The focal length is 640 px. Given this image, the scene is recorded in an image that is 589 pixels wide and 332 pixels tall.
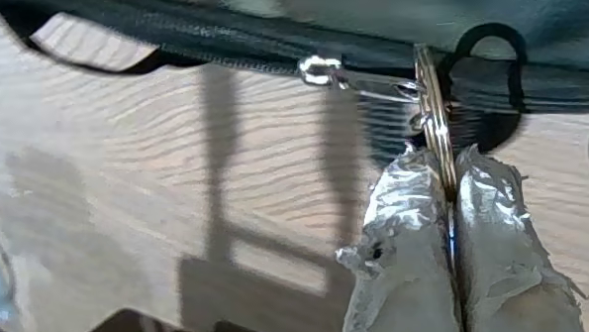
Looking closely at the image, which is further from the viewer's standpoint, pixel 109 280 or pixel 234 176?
pixel 109 280

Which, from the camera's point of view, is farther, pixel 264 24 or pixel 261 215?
pixel 261 215

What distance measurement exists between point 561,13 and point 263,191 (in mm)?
298

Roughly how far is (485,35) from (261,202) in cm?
29.1

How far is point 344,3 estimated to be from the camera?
14.7cm

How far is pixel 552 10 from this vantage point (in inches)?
4.87

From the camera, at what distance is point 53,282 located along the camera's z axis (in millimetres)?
605

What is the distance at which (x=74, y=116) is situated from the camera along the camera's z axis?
487mm

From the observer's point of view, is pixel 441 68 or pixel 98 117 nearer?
pixel 441 68

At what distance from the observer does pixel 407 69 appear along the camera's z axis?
0.145 metres

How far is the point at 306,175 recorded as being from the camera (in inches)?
15.08

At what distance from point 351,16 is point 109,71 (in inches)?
12.87

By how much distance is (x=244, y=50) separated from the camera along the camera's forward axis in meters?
0.171

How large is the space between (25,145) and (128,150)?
0.117m

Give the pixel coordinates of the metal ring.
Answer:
[436,115]

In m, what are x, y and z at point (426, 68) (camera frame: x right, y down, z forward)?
(0.029, -0.021, 0.140)

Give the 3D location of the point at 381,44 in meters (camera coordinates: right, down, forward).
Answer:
(0.020, -0.028, 0.148)

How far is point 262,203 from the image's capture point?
1.354ft
